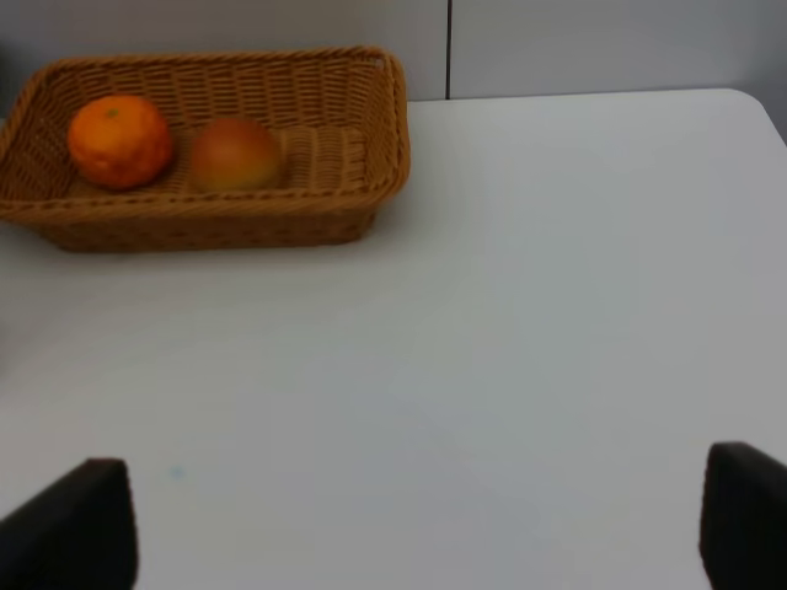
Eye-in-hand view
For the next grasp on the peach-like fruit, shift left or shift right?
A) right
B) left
B)

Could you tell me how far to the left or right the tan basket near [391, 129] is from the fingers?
Left: 0.3cm

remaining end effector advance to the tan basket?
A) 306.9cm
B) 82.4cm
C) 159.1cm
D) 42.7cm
D)

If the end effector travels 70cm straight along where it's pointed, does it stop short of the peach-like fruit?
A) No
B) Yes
A)

